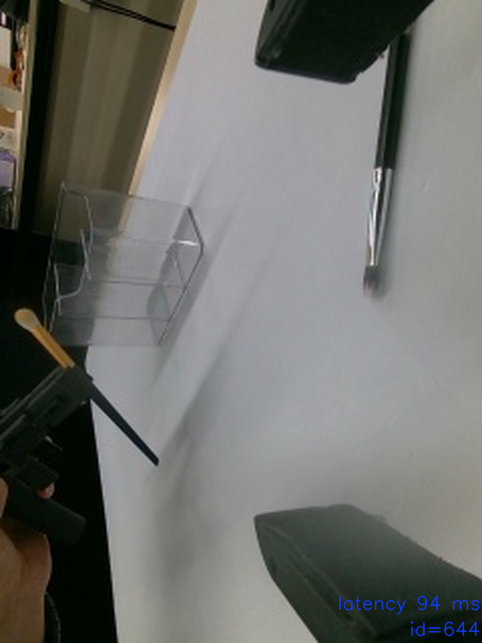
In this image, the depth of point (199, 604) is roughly 32.5cm.
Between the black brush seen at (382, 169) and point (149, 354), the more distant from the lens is point (149, 354).
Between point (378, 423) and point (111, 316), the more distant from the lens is point (111, 316).
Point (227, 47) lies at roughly 32.0cm from the camera.
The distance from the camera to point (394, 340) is 17.9cm.
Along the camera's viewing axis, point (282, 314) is 24.8cm out.
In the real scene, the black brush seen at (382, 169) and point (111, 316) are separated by 25.2cm, point to point.
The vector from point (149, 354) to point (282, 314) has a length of 23.1cm.
